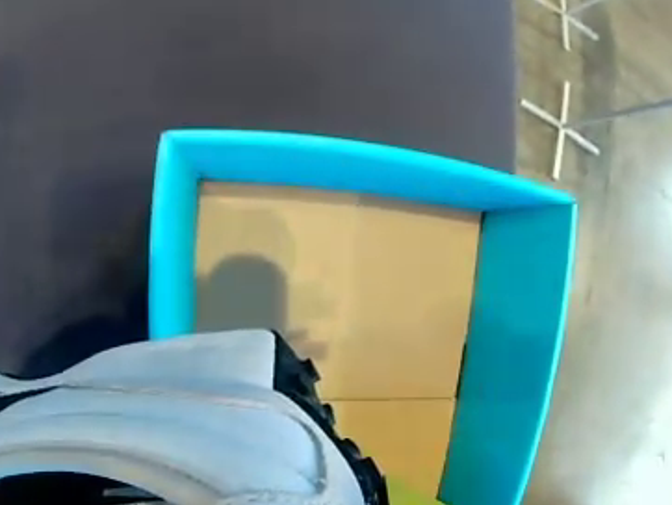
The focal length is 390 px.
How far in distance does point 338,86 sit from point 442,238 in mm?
188

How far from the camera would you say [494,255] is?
0.372 m

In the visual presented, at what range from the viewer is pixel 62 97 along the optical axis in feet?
1.009

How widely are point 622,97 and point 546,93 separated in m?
0.599

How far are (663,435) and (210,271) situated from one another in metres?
2.949

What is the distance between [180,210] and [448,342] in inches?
11.62

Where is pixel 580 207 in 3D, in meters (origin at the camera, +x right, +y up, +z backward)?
(1.012, 0.240, -1.418)

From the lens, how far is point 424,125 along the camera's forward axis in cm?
39.2

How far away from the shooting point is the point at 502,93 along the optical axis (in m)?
0.412

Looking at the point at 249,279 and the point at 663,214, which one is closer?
the point at 249,279

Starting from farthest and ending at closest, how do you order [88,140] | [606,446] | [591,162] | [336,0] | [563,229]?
[606,446], [591,162], [336,0], [88,140], [563,229]

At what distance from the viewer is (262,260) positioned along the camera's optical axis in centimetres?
35.5

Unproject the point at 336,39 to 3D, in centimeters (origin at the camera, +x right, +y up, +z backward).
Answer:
(-0.2, 22.6, -36.8)

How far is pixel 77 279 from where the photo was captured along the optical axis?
12.59 inches

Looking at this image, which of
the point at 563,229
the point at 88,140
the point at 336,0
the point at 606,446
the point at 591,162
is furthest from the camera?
the point at 606,446

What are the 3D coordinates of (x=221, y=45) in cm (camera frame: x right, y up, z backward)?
(-11.3, 21.3, -34.3)

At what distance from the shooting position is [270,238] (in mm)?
356

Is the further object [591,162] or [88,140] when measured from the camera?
[591,162]

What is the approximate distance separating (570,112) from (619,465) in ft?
6.525

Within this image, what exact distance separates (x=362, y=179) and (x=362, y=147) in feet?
0.256

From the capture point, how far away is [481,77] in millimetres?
406

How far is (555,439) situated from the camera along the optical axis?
1.463 metres

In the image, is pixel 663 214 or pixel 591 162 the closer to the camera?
pixel 591 162
